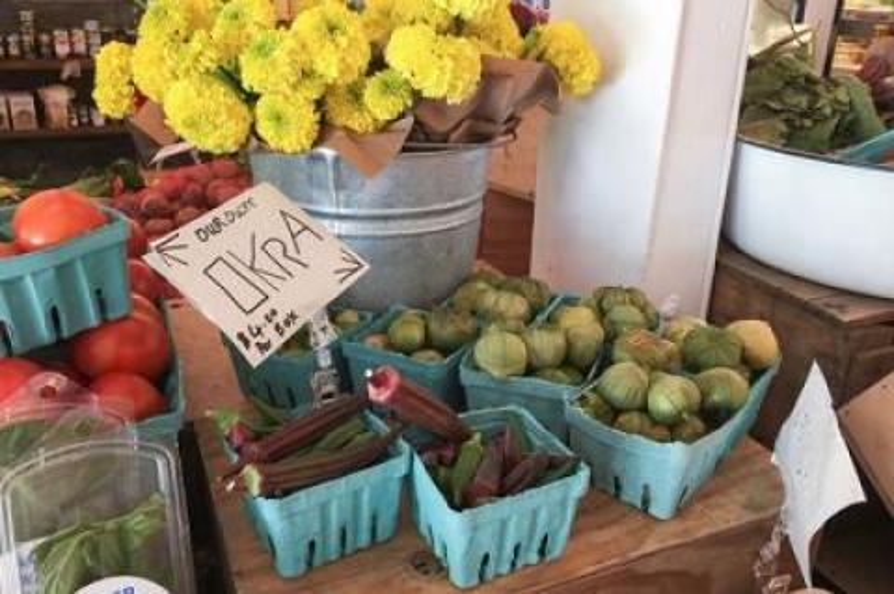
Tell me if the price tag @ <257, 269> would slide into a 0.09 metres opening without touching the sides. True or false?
false
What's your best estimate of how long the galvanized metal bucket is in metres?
0.214 metres
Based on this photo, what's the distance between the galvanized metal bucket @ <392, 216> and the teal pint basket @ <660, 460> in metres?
0.332 metres
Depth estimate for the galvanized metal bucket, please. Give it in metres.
1.120 metres
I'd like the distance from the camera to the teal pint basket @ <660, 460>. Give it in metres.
0.956 metres
